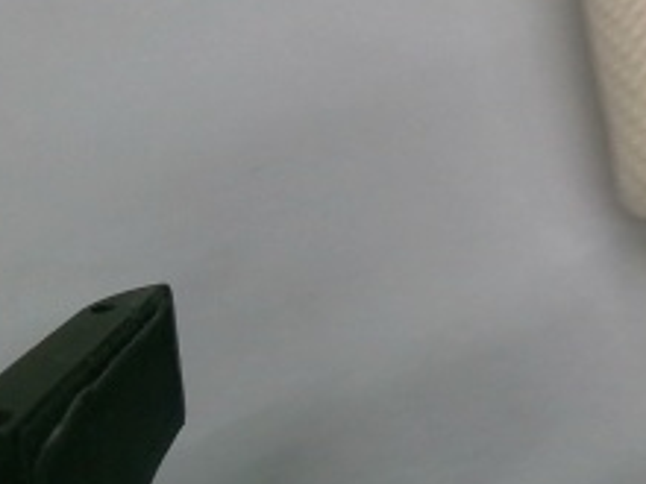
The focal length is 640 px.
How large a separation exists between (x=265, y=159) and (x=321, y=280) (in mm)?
39

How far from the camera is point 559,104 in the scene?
0.182 meters

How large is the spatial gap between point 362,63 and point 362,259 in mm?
65

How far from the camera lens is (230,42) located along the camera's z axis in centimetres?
19.7

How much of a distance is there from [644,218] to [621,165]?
0.051 ft

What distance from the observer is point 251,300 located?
158 millimetres

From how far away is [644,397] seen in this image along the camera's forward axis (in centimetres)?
14.1

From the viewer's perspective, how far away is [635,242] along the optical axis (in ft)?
0.525

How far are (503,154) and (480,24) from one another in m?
0.048

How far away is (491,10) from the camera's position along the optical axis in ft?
0.654

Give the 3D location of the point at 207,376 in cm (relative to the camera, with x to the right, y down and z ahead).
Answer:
(-2.6, 3.1, 15.0)

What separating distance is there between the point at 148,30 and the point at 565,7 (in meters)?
0.129

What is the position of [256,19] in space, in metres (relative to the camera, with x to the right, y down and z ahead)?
(-0.019, -0.068, 0.201)

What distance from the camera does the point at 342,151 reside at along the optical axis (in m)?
0.177

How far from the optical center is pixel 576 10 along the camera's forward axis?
0.198m

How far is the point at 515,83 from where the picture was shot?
0.610 ft

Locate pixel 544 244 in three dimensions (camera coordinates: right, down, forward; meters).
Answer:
(0.058, 0.001, 0.161)
